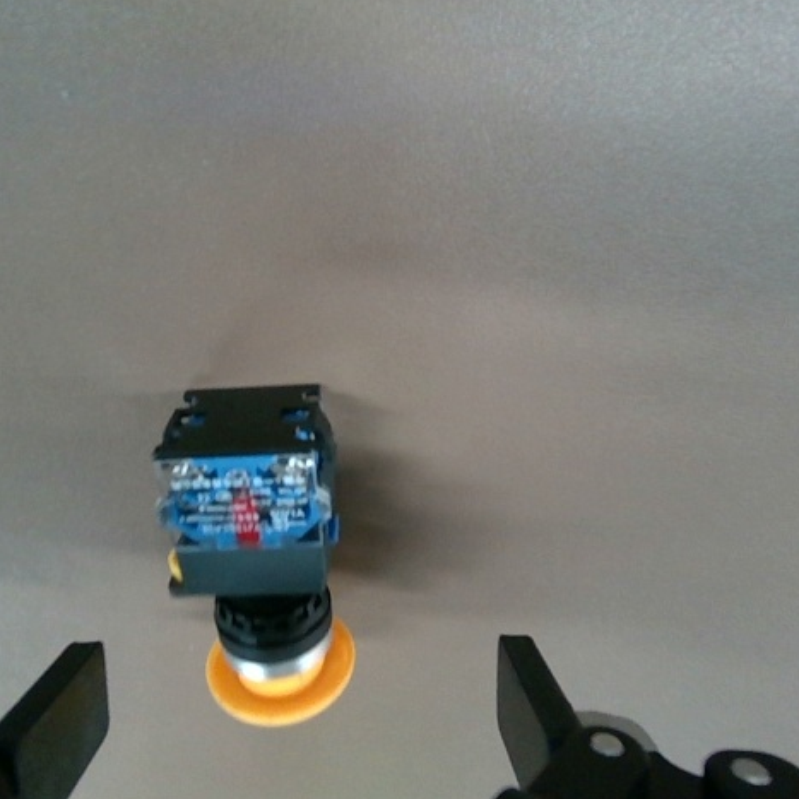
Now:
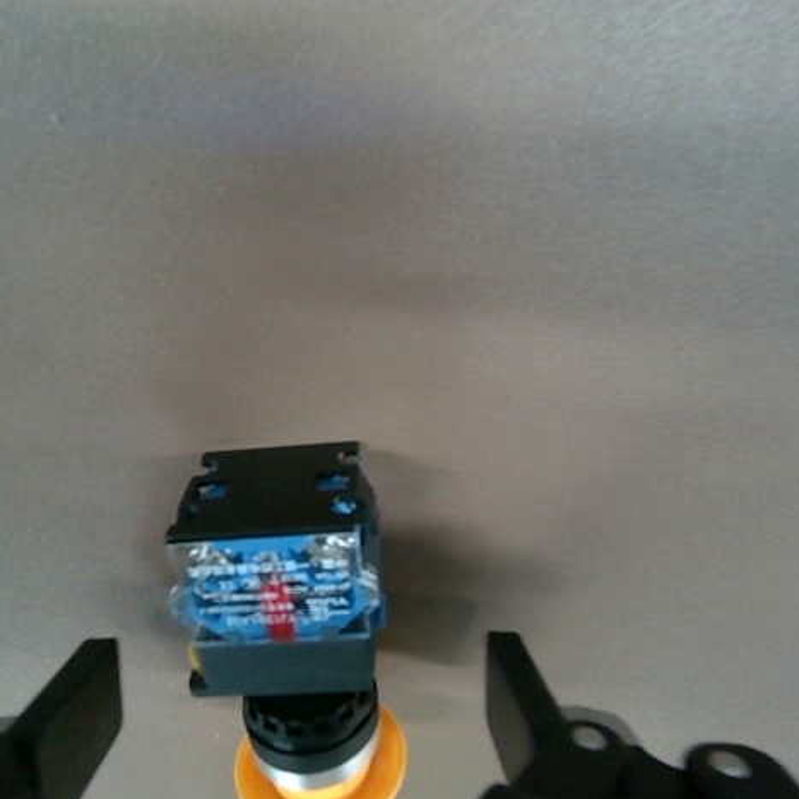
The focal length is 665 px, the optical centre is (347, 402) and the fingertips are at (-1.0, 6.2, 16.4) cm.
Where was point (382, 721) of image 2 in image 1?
[335, 627]
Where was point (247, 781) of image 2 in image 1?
[216, 674]
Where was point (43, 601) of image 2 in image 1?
[41, 519]
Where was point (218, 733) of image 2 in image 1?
[191, 644]
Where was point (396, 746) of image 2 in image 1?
[346, 649]
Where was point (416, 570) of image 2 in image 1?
[369, 499]
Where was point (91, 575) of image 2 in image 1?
[84, 496]
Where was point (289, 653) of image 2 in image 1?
[255, 559]
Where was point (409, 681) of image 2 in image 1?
[362, 600]
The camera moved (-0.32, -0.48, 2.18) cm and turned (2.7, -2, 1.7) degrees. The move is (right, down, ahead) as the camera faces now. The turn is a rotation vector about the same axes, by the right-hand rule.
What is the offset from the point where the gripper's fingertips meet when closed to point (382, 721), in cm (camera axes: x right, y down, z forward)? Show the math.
Same point in image 1: (335, 627)
Lens distortion: small
Corrected for the turn = (335, 627) rotated by (-2.7, 2, -1.7) degrees = (365, 662)
Shift in y = 662 − 721 = -59 px
Pixels from centre = 662 − 402 = 260 px
Depth = (focal length × move down − pixels from centre × move ahead) ÷ shift = (665 × (-0.48) − 260 × 2.18) ÷ (-59) = (-319.2 − 566.8) ÷ (-59) = -886 ÷ (-59) = 15.0 cm
Right of the camera = (x − centre x) × depth ÷ focal length = (382 − 347) × 15.0 ÷ 665 = 0.8 cm
Down from the camera = (y − centre y) × depth ÷ focal length = (721 − 402) × 15.0 ÷ 665 = 7.2 cm
From the fingertips = (right, down, depth) − fingertips = (0.8, 7.2, 15.0) − (-1.0, 6.2, 16.4) = (1.8, 1.0, -1.4) cm
Between the fingers? yes
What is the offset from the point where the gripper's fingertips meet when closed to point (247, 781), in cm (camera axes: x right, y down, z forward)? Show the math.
Same point in image 1: (216, 674)
Lens distortion: small
Corrected for the turn = (216, 674) rotated by (-2.7, 2, -1.7) degrees = (246, 713)
Shift in y = 713 − 781 = -68 px
Pixels from centre = 713 − 402 = 311 px
Depth = (focal length × move down − pixels from centre × move ahead) ÷ shift = (665 × (-0.48) − 311 × 2.18) ÷ (-68) = (-319.2 − 677.98) ÷ (-68) = -997.18 ÷ (-68) = 14.7 cm
Right of the camera = (x − centre x) × depth ÷ focal length = (247 − 347) × 14.7 ÷ 665 = -2.2 cm
Down from the camera = (y − centre y) × depth ÷ focal length = (781 − 402) × 14.7 ÷ 665 = 8.4 cm
From the fingertips = (right, down, depth) − fingertips = (-2.2, 8.4, 14.7) − (-1.0, 6.2, 16.4) = (-1.2, 2.2, -1.7) cm
Between the fingers? no
